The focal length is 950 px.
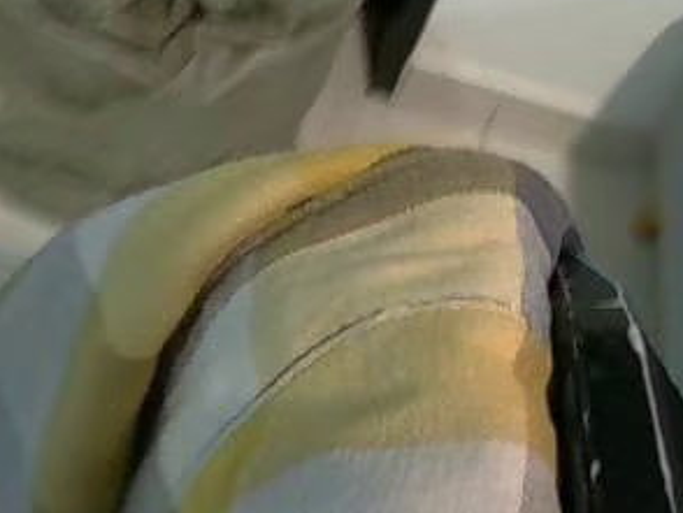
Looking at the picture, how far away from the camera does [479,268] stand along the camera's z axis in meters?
0.086

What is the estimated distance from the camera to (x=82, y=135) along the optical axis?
895mm

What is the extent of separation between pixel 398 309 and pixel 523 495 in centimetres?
2.0

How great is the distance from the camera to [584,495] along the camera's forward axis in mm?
67

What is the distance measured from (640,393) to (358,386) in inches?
0.90

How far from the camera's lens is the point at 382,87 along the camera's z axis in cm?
121.1

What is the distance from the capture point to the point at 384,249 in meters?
0.090

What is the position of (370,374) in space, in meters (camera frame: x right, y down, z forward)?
(0.003, 0.010, 0.079)

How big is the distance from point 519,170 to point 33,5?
2.624 ft

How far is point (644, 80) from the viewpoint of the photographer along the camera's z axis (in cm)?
111.9

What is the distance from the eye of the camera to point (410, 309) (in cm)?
8.2

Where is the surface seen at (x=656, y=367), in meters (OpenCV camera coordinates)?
(0.027, 0.010, 0.079)

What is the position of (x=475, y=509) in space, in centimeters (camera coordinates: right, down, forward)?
(1.0, 1.8, 6.9)

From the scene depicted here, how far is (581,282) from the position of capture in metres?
0.088

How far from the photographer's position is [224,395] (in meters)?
0.089
